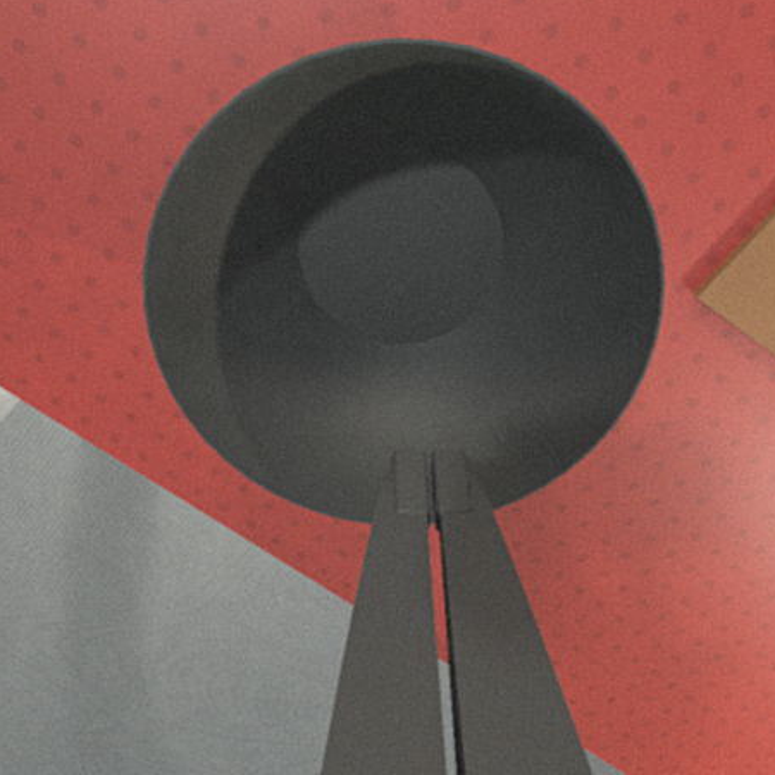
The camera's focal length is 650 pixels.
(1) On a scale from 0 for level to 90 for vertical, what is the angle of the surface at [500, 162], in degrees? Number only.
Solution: 49
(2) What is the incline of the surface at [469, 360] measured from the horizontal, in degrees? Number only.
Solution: 50
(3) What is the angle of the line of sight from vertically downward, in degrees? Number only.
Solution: 29
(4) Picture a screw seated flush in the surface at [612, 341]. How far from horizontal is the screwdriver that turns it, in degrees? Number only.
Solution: 14
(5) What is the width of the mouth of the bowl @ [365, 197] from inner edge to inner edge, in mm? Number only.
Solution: 141
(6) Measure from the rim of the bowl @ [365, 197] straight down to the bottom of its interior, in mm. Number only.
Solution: 69
